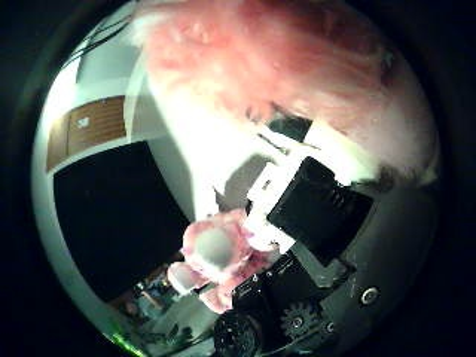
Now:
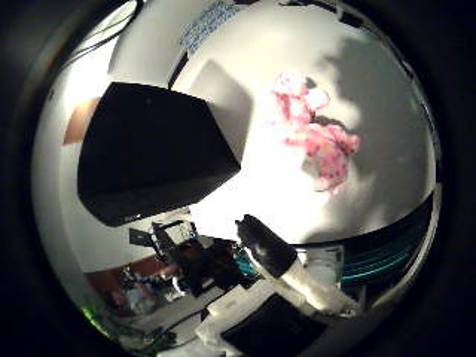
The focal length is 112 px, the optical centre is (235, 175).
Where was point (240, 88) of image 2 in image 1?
[172, 142]
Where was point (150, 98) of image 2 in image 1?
[86, 190]
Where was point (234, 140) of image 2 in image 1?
[183, 207]
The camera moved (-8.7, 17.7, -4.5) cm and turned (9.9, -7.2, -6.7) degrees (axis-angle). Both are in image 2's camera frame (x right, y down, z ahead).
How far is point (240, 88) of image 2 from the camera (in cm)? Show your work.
Same point in image 1: (172, 142)
Lens distortion: too large to triangulate
Estimated depth ≈ 22.9 cm
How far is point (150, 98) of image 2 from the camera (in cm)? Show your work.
Same point in image 1: (86, 190)
Lens distortion: too large to triangulate
Estimated depth ≈ 16.8 cm
